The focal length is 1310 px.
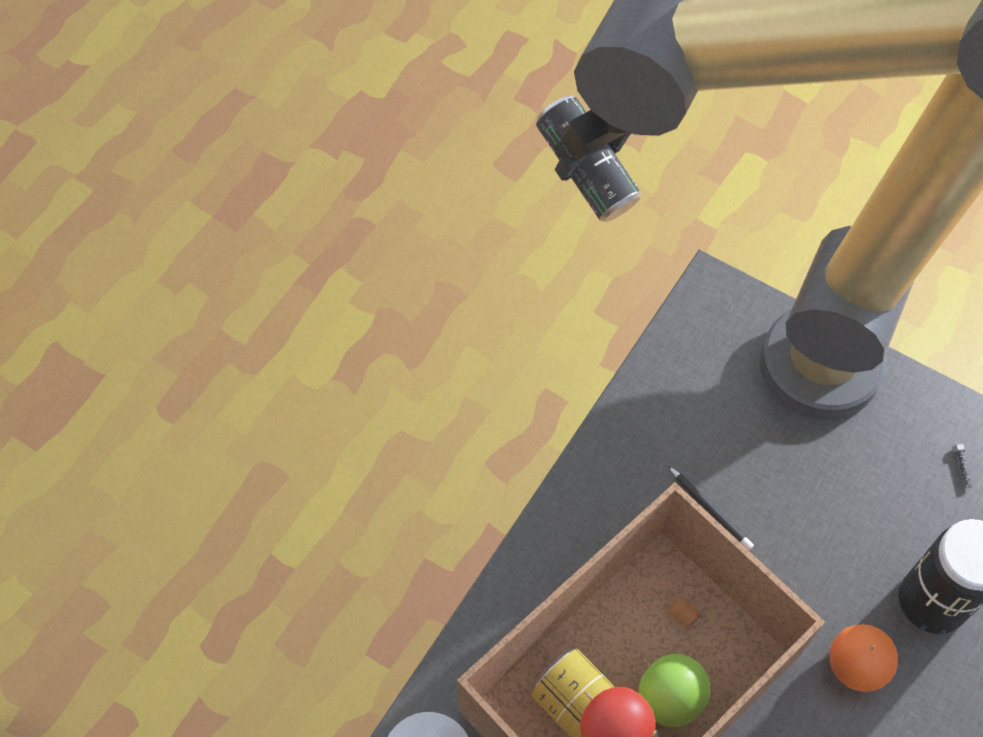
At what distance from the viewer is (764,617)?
1366mm

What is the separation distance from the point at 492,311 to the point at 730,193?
1.734ft

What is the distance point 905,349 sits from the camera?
236.7 centimetres

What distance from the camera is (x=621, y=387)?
152.8 centimetres

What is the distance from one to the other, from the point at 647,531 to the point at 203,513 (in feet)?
3.463

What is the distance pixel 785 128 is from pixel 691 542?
1.432 metres

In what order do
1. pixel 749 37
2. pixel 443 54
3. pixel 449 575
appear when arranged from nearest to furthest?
pixel 749 37
pixel 449 575
pixel 443 54

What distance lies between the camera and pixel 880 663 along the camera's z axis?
51.76 inches

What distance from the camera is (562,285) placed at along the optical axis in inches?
95.58

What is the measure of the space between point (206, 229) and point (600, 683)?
4.806 feet

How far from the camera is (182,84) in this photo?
2.650m

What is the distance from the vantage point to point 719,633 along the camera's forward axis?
4.547 feet

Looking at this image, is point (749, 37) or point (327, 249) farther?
point (327, 249)

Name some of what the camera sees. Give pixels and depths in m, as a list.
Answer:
- pen (712, 510): 1.447 m
- bolt (962, 463): 1.474 m

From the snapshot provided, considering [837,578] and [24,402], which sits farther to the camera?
[24,402]

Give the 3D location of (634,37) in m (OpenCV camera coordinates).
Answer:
(0.121, -0.281, 1.117)

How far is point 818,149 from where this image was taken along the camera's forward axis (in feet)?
8.468

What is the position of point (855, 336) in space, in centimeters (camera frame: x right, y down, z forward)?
(37.6, -3.3, 135.6)
